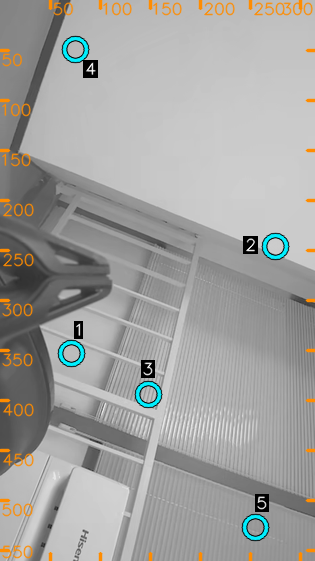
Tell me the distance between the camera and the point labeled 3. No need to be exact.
~1.2 m.
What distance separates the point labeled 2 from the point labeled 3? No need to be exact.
~0.7 m.
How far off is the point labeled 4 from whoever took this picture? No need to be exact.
~1.2 m.
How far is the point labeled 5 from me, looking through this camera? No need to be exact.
~1.1 m.
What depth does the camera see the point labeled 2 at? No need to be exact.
~1.3 m.
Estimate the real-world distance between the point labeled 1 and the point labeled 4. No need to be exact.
~1.1 m.
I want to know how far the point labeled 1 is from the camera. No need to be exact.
~1.2 m.
